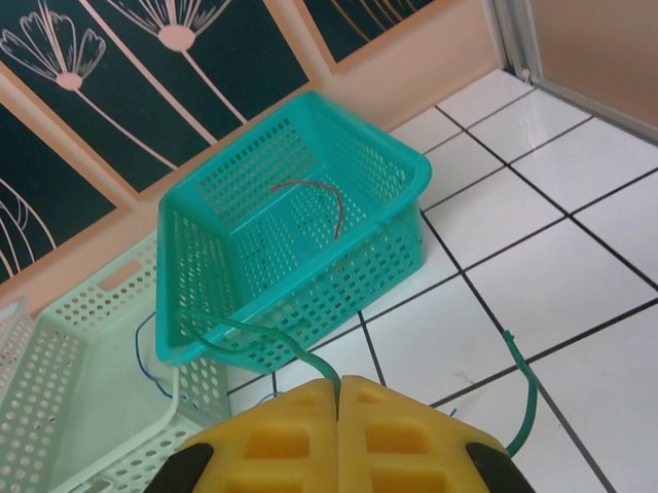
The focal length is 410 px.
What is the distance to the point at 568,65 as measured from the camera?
1.610 ft

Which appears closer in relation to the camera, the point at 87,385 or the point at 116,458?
the point at 116,458

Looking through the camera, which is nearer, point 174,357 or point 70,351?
point 174,357

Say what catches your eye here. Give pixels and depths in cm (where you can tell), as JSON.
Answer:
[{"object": "thin green wire", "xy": [313, 359]}, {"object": "teal plastic basket", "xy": [309, 298], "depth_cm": 33.0}]

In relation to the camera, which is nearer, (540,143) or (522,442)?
(522,442)

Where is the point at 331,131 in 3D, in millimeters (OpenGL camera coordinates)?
(4, 148, -504)

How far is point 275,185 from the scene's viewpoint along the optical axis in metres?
0.601

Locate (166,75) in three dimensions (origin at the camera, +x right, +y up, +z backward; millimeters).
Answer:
(-213, 230, -527)

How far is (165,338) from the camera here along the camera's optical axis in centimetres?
32.5

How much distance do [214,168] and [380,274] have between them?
1.073 feet

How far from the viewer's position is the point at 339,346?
0.371 m

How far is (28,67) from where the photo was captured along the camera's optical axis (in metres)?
0.496

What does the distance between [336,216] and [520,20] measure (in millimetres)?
356

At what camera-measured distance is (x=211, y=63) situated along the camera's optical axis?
528 millimetres

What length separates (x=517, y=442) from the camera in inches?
9.82

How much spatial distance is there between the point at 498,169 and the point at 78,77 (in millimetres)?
521

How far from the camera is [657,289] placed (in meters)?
0.269

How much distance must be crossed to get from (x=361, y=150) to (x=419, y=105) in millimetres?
236
